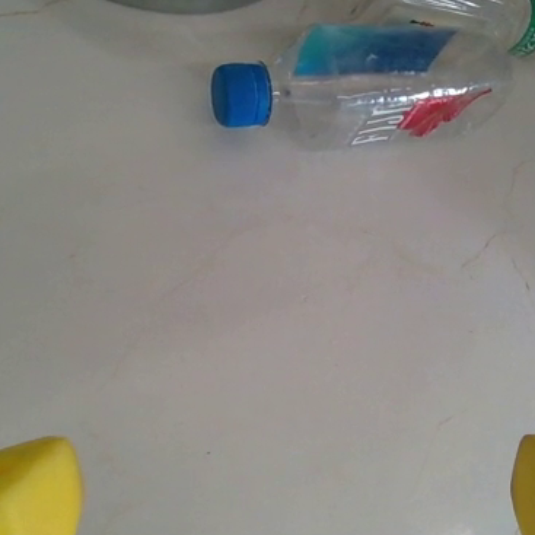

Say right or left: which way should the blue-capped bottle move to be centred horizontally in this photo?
Left
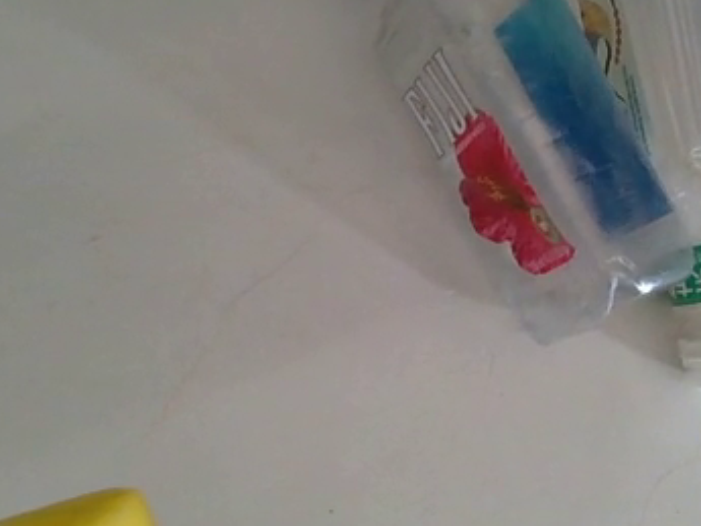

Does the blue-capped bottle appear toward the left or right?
Right
